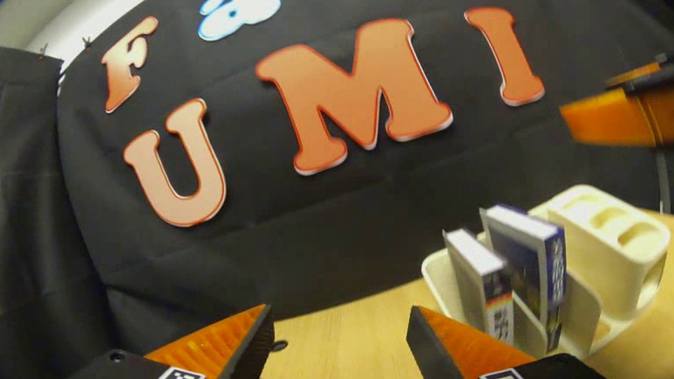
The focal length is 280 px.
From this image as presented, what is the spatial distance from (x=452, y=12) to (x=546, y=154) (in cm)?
46.5

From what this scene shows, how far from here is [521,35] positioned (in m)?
0.469

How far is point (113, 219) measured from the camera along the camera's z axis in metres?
0.665

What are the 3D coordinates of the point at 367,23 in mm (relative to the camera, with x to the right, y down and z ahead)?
(73, -450, 555)

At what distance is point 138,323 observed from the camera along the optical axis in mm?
668

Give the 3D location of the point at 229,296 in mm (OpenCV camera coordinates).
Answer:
(-302, 340, 689)

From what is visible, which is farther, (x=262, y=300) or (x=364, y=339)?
(x=262, y=300)

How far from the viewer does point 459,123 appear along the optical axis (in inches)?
23.37

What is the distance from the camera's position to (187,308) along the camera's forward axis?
0.692 metres

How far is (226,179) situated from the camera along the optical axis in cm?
63.8

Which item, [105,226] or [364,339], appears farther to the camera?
[105,226]

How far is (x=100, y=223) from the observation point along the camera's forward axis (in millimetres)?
665

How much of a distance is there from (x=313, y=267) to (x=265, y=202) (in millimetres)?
221

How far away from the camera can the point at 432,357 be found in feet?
0.332

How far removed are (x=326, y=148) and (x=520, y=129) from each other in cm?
48.4

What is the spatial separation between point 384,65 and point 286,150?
31.5 cm

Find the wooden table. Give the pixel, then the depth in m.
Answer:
(347, 351), 0.492 m

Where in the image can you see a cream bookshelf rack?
[609,238]
